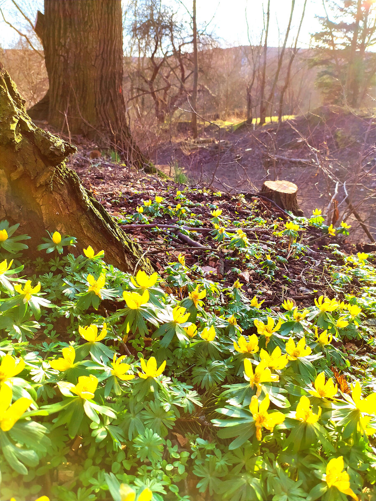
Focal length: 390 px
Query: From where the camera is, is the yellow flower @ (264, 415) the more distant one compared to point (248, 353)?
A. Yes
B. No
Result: B. No
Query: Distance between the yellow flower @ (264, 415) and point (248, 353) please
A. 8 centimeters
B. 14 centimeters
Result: A. 8 centimeters
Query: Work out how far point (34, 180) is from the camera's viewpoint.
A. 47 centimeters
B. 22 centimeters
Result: A. 47 centimeters
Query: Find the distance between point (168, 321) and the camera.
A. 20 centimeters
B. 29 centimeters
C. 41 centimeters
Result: C. 41 centimeters
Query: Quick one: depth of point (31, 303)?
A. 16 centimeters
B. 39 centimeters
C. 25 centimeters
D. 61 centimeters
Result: B. 39 centimeters
